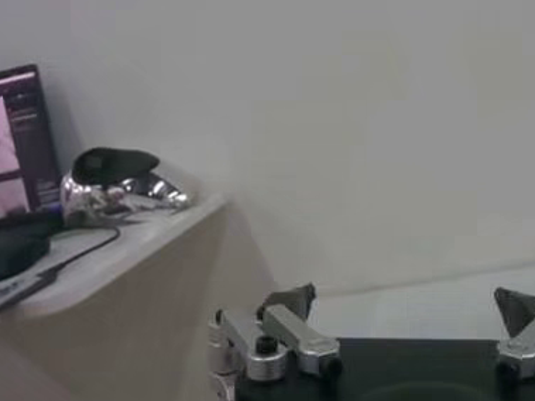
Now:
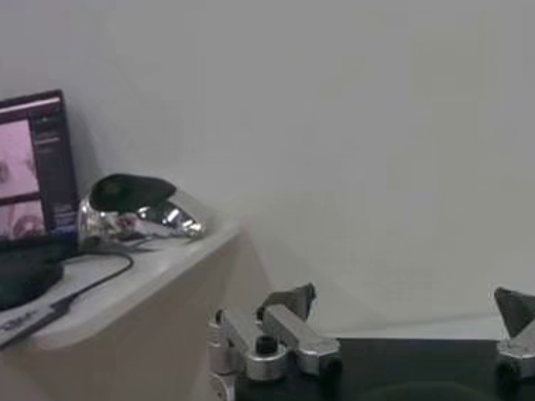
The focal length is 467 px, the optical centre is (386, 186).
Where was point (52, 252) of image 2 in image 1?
[38, 228]
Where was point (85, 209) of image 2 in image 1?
[68, 185]
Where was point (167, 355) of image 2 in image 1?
[160, 327]
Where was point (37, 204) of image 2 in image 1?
[19, 182]
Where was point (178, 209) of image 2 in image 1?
[163, 181]
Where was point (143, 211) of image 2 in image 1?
[127, 183]
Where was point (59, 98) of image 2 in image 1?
[34, 72]
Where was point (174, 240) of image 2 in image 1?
[160, 211]
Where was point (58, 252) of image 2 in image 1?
[44, 228]
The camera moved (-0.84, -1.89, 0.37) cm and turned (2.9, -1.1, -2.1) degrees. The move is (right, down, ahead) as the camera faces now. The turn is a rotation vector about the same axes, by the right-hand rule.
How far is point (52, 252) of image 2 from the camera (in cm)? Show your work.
In image 1: (38, 228)
Lens distortion: small
With the camera's turn undone = (38, 228) rotated by (-2.9, 1.1, 2.1) degrees = (48, 239)
Shift in y = 239 - 252 = -13 px
Pixels from centre = 239 - 186 = 53 px
Depth = (focal length · move down - pixels from centre · move ahead) / shift = (467 · (-1.89) - 53 · 0.37) / (-13) = (-882.63 - 19.61) / (-13) = -902.24 / (-13) = 69.4 cm
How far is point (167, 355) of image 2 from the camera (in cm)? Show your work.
In image 1: (160, 327)
Lens distortion: small
With the camera's turn undone = (160, 327) rotated by (-2.9, 1.1, 2.1) degrees = (162, 343)
Shift in y = 343 - 355 = -12 px
Pixels from centre = 343 - 186 = 157 px
Depth = (focal length · move down - pixels from centre · move ahead) / shift = (467 · (-1.89) - 157 · 0.37) / (-12) = (-882.63 - 58.09) / (-12) = -940.72 / (-12) = 78.4 cm
